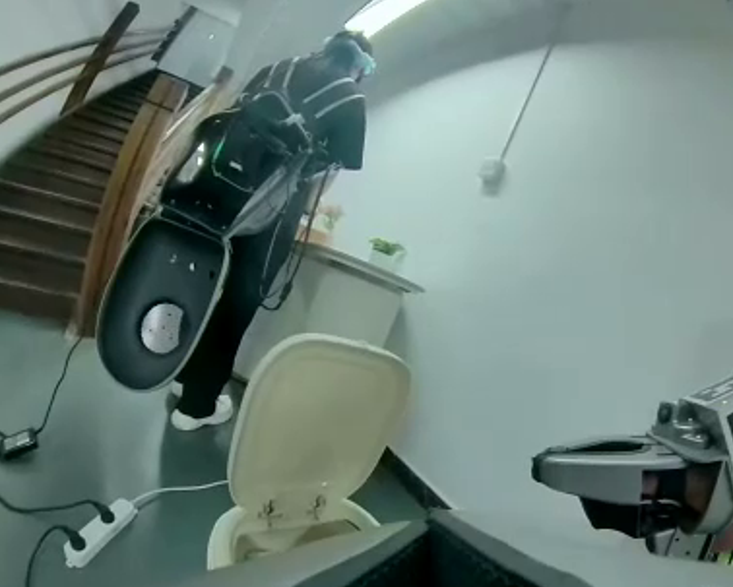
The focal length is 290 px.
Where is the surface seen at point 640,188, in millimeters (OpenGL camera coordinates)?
(825, 393, -683)

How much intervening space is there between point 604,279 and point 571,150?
0.562 m

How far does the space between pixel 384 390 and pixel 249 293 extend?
2.400ft

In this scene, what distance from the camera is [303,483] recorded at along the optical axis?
12.77 inches

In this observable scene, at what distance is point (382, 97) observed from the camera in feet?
8.180

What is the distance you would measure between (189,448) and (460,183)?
1.559 metres

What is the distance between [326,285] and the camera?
3.307 ft

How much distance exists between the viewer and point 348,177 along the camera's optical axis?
242.4cm

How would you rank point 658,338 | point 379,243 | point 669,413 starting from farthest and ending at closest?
point 379,243 → point 658,338 → point 669,413

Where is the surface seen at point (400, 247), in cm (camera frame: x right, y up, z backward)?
(17.0, 24.3, -153.3)

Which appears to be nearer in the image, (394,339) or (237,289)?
(237,289)

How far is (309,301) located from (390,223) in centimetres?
78.1

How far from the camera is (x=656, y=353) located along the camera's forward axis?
0.523 meters

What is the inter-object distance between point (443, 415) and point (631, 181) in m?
1.078

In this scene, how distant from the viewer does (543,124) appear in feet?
3.498

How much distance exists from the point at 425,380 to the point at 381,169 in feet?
4.895

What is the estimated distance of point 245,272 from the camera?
925 millimetres

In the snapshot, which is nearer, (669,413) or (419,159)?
(669,413)

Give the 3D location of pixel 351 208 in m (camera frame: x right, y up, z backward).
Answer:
(-0.111, 0.611, -2.158)

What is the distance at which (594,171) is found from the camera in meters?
0.830

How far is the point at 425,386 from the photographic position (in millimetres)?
1135

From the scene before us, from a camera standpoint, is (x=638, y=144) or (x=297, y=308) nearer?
(x=638, y=144)

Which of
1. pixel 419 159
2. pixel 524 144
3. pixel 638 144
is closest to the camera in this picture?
pixel 638 144
